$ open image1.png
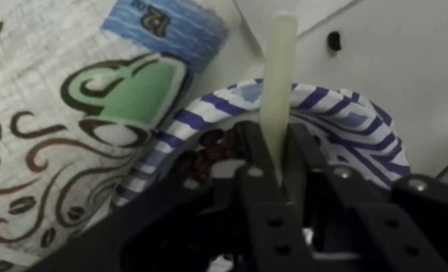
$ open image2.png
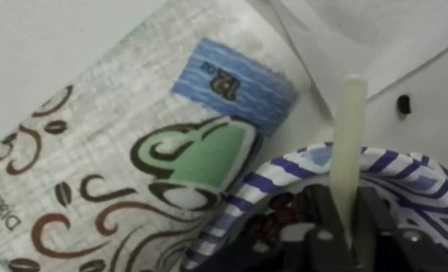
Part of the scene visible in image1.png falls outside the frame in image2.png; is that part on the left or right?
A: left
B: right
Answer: B: right
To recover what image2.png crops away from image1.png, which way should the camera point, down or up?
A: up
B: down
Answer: B: down
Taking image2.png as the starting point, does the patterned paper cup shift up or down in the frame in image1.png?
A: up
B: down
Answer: A: up
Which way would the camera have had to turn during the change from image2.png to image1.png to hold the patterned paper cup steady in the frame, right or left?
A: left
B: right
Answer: A: left
